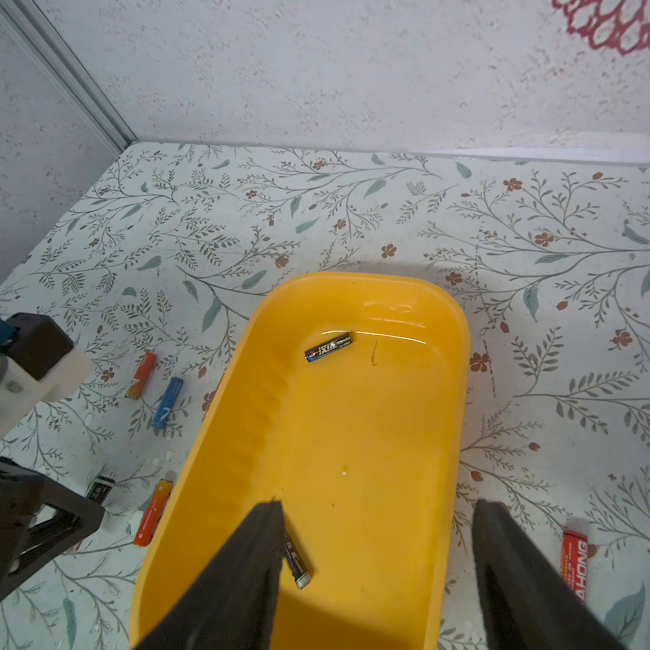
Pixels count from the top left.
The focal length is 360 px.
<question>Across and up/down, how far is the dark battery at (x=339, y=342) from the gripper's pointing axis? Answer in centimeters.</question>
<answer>left by 3.4, then down by 7.1</answer>
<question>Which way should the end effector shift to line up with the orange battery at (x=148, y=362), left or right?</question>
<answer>left</answer>
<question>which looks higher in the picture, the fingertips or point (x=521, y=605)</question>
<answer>the fingertips</answer>
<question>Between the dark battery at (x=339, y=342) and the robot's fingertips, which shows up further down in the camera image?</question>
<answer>the robot's fingertips</answer>
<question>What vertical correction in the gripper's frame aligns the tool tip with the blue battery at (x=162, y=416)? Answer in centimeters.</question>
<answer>down by 12.9</answer>
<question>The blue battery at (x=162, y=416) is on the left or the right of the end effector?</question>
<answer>left</answer>
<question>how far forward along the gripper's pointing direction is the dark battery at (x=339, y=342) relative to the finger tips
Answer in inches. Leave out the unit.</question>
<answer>8.4</answer>
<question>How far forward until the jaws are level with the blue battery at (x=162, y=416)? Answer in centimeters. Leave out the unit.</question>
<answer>18.9</answer>
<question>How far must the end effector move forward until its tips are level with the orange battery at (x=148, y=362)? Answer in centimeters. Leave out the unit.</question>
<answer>23.7</answer>
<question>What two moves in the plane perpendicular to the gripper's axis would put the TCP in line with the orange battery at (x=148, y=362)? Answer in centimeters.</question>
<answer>left by 22.7, then down by 10.7</answer>
